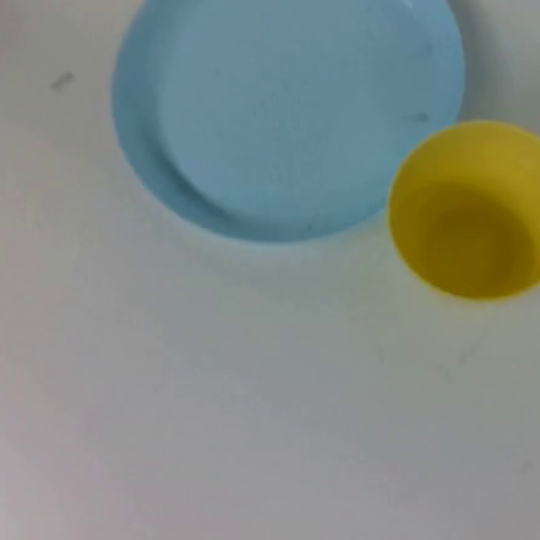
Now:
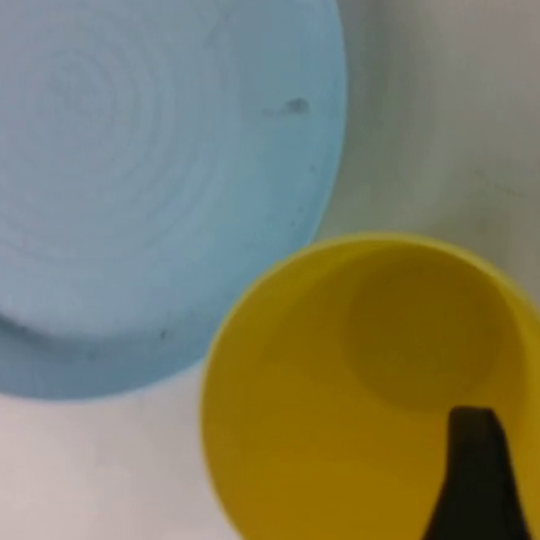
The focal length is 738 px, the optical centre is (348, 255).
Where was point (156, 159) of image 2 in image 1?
[325, 136]
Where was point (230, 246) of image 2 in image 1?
[359, 193]
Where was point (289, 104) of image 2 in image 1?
[418, 115]
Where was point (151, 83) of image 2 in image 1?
[334, 93]
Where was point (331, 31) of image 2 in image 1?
[451, 83]
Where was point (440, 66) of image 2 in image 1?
[503, 121]
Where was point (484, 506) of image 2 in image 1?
on the gripper
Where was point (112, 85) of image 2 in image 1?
[310, 89]
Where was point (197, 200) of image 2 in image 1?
[345, 163]
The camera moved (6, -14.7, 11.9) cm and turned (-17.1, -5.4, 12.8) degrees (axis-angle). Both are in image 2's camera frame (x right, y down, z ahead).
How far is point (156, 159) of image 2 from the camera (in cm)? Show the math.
In image 1: (325, 136)
Lens distortion: small
Corrected for the turn = (325, 136) rotated by (17.1, 5.4, -12.8) degrees = (341, -106)
Parallax in y = -106 - 159 = -265 px
Pixels from centre = -106 - 255 = -361 px
Depth = (focal length * move down - pixels from centre * move ahead) / parallax = (738 * (-14.7) - (-361) * 11.9) / (-265) = (-10848.6 - (-4295.9)) / (-265) = -6552.7 / (-265) = 24.7 cm
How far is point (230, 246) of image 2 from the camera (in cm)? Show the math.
In image 1: (359, 193)
Lens distortion: small
Corrected for the turn = (359, 193) rotated by (17.1, 5.4, -12.8) degrees = (391, -50)
Parallax in y = -50 - 246 = -296 px
Pixels from centre = -50 - 255 = -305 px
Depth = (focal length * move down - pixels from centre * move ahead) / parallax = (738 * (-14.7) - (-305) * 11.9) / (-296) = (-10848.6 - (-3629.5)) / (-296) = -7219.1 / (-296) = 24.4 cm
